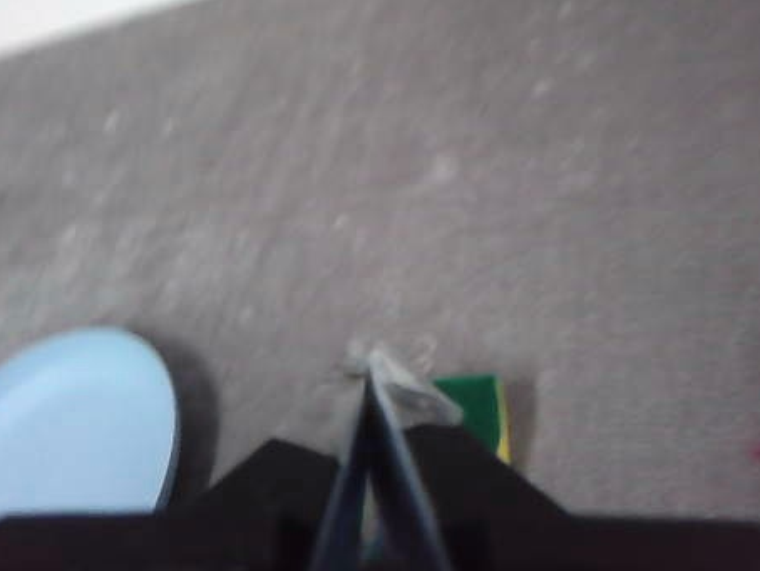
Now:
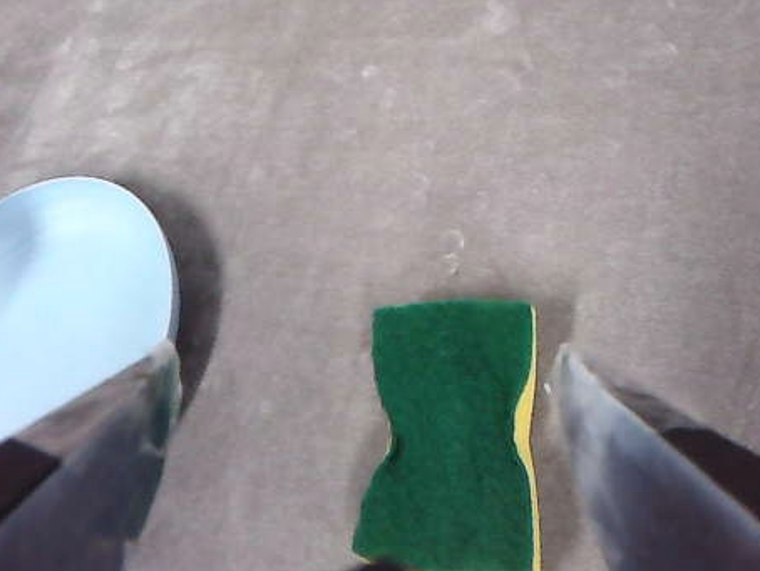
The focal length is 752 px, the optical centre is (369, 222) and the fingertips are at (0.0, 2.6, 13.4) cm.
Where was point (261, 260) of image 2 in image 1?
[254, 386]
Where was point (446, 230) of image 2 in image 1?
[418, 337]
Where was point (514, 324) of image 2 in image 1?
[483, 391]
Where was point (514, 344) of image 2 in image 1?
[485, 410]
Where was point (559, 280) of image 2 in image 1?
[519, 366]
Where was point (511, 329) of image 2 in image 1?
[481, 396]
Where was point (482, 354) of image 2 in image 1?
[458, 422]
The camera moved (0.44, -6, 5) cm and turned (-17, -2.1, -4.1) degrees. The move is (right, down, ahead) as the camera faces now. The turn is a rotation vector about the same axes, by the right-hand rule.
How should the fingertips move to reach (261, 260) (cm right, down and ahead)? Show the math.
Match in image 1: (254, 386)
Lens distortion: small
With the camera's turn undone = (254, 386) rotated by (17, 2.1, 4.1) degrees = (281, 153)
Disparity in y = 153 - 260 = -107 px
Pixels from centre = 153 - 222 = -69 px
Depth = (focal length · move down - pixels from centre · move ahead) / disparity = (752 · (-6) - (-69) · 5) / (-107) = (-4512 - (-345)) / (-107) = -4167 / (-107) = 38.9 cm
Right of the camera = (x - centre x) · depth / focal length = (261 - 369) · 38.9 / 752 = -5.6 cm
Down from the camera = (y - centre y) · depth / focal length = (260 - 222) · 38.9 / 752 = 2.0 cm
Offset = (right, down, depth) - fingertips = (-5.6, 2.0, 38.9) - (0.0, 2.6, 13.4) = (-5.6, -0.6, 25.5) cm
Between the fingers? no
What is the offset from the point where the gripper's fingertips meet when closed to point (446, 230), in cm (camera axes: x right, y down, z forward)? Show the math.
Match in image 1: (418, 337)
Lens distortion: small
With the camera's turn undone = (418, 337) rotated by (17, 2.1, 4.1) degrees = (446, 117)
Disparity in y = 117 - 230 = -113 px
Pixels from centre = 117 - 222 = -105 px
Depth = (focal length · move down - pixels from centre · move ahead) / disparity = (752 · (-6) - (-105) · 5) / (-113) = (-4512 - (-525)) / (-113) = -3987 / (-113) = 35.3 cm
Right of the camera = (x - centre x) · depth / focal length = (446 - 369) · 35.3 / 752 = 3.6 cm
Down from the camera = (y - centre y) · depth / focal length = (230 - 222) · 35.3 / 752 = 0.4 cm
Offset = (right, down, depth) - fingertips = (3.6, 0.4, 35.3) - (0.0, 2.6, 13.4) = (3.6, -2.2, 21.9) cm
Between the fingers? no
